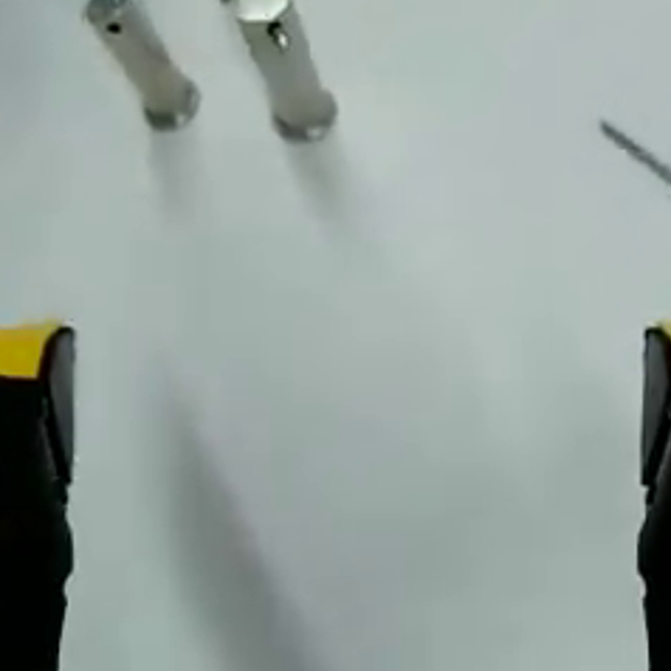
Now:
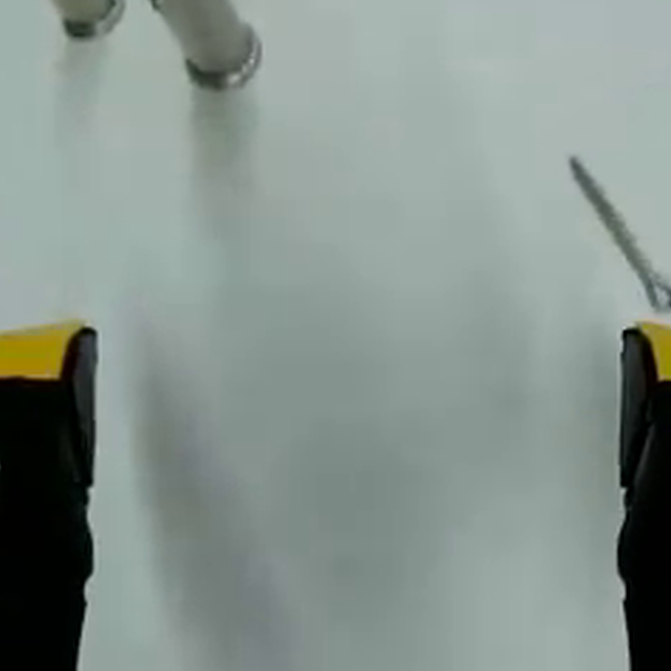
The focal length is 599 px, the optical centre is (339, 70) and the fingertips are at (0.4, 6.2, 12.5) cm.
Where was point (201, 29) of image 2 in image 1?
[294, 92]
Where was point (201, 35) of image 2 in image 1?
[297, 92]
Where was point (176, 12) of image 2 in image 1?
[280, 72]
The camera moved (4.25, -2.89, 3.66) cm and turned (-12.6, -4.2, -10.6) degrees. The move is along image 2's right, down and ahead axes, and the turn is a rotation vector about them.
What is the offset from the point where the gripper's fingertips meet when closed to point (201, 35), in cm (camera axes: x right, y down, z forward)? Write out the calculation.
Match in image 1: (297, 92)
Lens distortion: small
Corrected for the turn = (297, 92) rotated by (12.6, 4.2, 10.6) degrees = (350, -44)
Shift in x = 350 − 201 = 149 px
Pixels from centre = 350 − 339 = 11 px
Depth = (focal length × move right − pixels from centre × move ahead) ÷ shift = (599 × 4.25 − 11 × 3.66) ÷ 149 = (2545.75 − 40.26) ÷ 149 = 2505.49 ÷ 149 = 16.8 cm
Right of the camera = (x − centre x) × depth ÷ focal length = (201 − 339) × 16.8 ÷ 599 = -3.9 cm
Down from the camera = (y − centre y) × depth ÷ focal length = (35 − 70) × 16.8 ÷ 599 = -1.0 cm
Offset = (right, down, depth) − fingertips = (-3.9, -1.0, 16.8) − (0.4, 6.2, 12.5) = (-4.3, -7.2, 4.3) cm
Would the fingertips close on that exact spot? no
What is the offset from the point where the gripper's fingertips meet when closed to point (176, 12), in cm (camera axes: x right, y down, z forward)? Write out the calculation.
Match in image 1: (280, 72)
Lens distortion: small
Corrected for the turn = (280, 72) rotated by (12.6, 4.2, 10.6) degrees = (336, -68)
Shift in x = 336 − 176 = 160 px
Pixels from centre = 336 − 339 = -3 px
Depth = (focal length × move right − pixels from centre × move ahead) ÷ shift = (599 × 4.25 − (-3) × 3.66) ÷ 160 = (2545.75 − (-10.98)) ÷ 160 = 2556.73 ÷ 160 = 16.0 cm
Right of the camera ≈ -4.5 cm
Down from the camera ≈ -1.6 cm
Offset = (right, down, depth) − fingertips = (-4.5, -1.6, 16.0) − (0.4, 6.2, 12.5) = (-4.9, -7.8, 3.5) cm
Would the fingertips close on that exact spot? no
